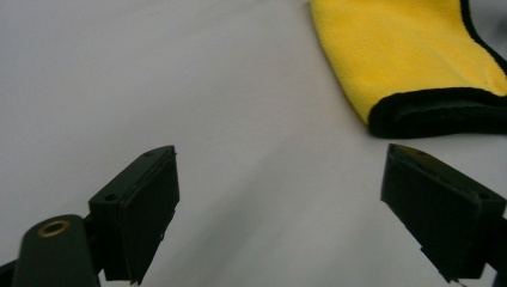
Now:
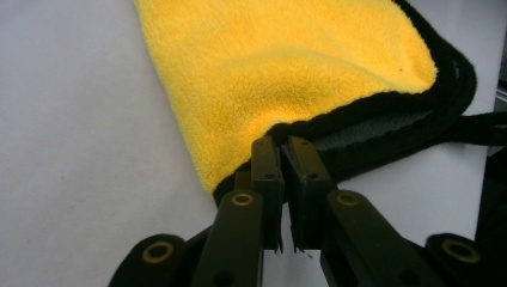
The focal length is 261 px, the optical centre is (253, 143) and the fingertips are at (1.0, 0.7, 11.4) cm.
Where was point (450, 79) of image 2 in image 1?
out of view
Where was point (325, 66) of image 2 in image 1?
[435, 71]
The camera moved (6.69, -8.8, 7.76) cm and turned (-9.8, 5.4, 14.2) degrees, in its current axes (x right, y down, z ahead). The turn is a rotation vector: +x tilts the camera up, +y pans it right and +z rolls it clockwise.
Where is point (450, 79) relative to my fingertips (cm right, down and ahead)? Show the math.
In image 1: out of view, so can't triangulate
Depth by eye ≈ 15.5 cm
Right of the camera = (x - centre x) * depth / focal length = (450 - 253) * 15.5 / 261 = 11.7 cm
Down from the camera = (y - centre y) * depth / focal length = (79 - 143) * 15.5 / 261 = -3.8 cm
Offset = (right, down, depth) - fingertips = (11.7, -3.8, 15.5) - (1.0, 0.7, 11.4) = (10.7, -4.5, 4.1) cm
Is that point where the fingertips would close? no
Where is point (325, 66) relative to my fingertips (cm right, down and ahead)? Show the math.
In image 1: (435, 71)
Lens distortion: small
Without the rotation = (435, 71) rotated by (9.8, -5.4, -14.2) degrees = (384, -15)
Disparity in y = -15 - 66 = -81 px
Pixels from centre = -15 - 143 = -158 px
Depth = (focal length * move down - pixels from centre * move ahead) / disparity = (261 * (-8.8) - (-158) * 7.76) / (-81) = (-2296.8 - (-1226.08)) / (-81) = -1070.72 / (-81) = 13.2 cm
Right of the camera = (x - centre x) * depth / focal length = (325 - 253) * 13.2 / 261 = 3.6 cm
Down from the camera = (y - centre y) * depth / focal length = (66 - 143) * 13.2 / 261 = -3.9 cm
Offset = (right, down, depth) - fingertips = (3.6, -3.9, 13.2) - (1.0, 0.7, 11.4) = (2.6, -4.6, 1.8) cm
Is that point where the fingertips would close? no
